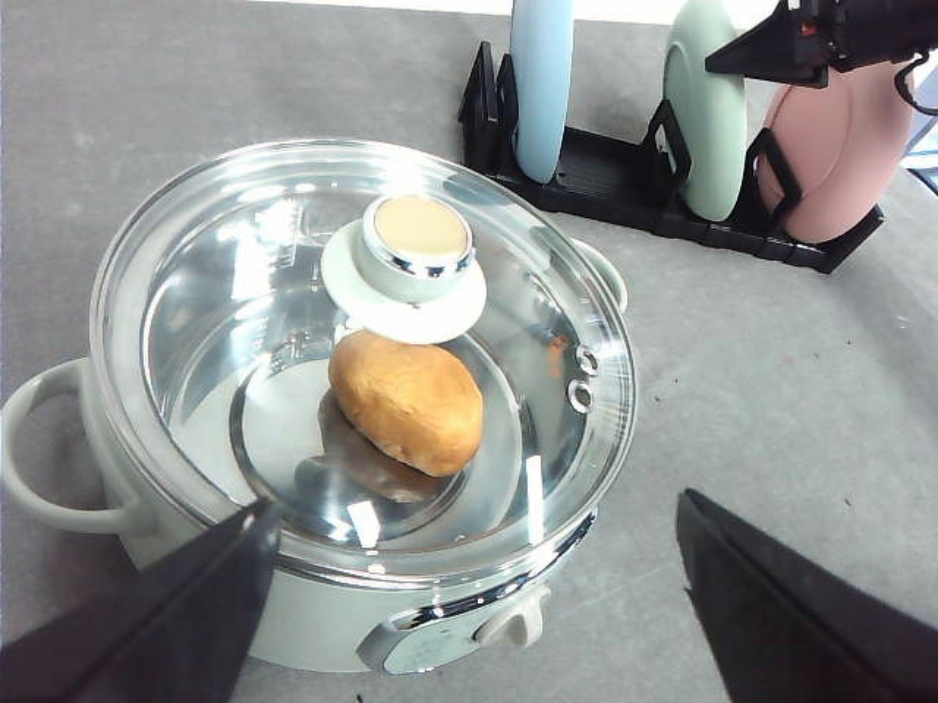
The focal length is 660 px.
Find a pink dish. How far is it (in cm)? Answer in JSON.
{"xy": [842, 135], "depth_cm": 58.4}
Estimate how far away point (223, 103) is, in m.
0.58
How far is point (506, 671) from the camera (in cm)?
36.9
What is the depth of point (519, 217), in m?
0.38
